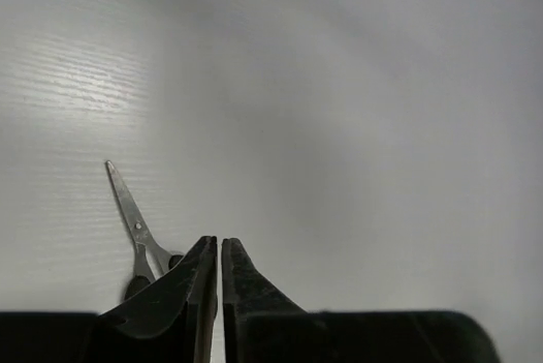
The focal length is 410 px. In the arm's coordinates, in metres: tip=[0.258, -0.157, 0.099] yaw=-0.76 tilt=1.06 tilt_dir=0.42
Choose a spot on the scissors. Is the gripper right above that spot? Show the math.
Scissors: at (141, 236)
Going straight down, the gripper lands at: (130, 236)
Offset right in the picture ≈ 0.007 m
Offset up in the picture ≈ 0.000 m
Picture right, in the arm's axes = (cos(yaw), sin(yaw)) = (cos(-0.76), sin(-0.76)) = (0.725, -0.689)
Picture up, in the arm's axes = (-sin(yaw), cos(yaw)) = (0.689, 0.725)
Move = offset right × picture right + offset up × picture up = 0.007 × (0.725, -0.689) + 0.000 × (0.689, 0.725) = (0.005, -0.005) m
Target = tip + move = (0.258, -0.157) + (0.005, -0.005) = (0.263, -0.162) m
Length of the move = √(0.005² + (-0.005)²) = 0.007 m
Lined up (within 0.02 m)? 0.007 < 0.02, so yes
